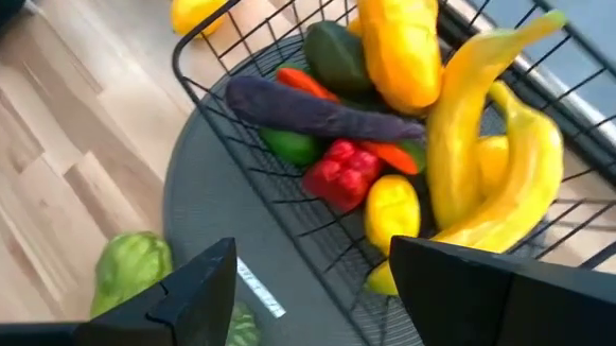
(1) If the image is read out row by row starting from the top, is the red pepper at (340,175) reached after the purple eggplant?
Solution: yes
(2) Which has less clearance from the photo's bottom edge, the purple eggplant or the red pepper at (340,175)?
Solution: the red pepper
